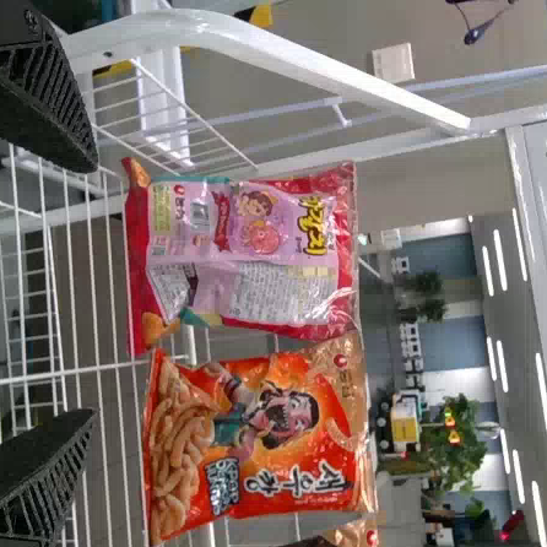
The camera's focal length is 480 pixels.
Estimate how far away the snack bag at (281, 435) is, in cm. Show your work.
Actual span ≈ 19.8 cm
Endpoints: (143, 449), (365, 427)
Span in pixels = sqrt((365 - 143)^2 + (449 - 427)^2) = 223 px
Distance = focal length * actual span / span in pixels = 480 * 19.8 / 223 = 42.6 cm
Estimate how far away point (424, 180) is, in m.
1.547
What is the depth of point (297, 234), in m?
0.431
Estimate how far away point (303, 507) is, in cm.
43.0
